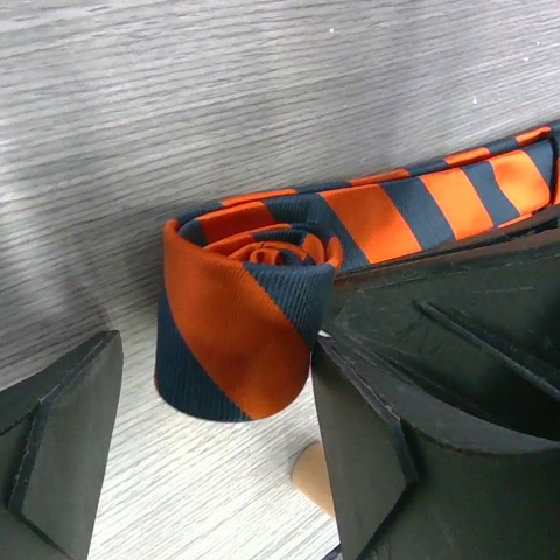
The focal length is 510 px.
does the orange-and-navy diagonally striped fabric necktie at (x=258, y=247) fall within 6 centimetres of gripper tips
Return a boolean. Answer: true
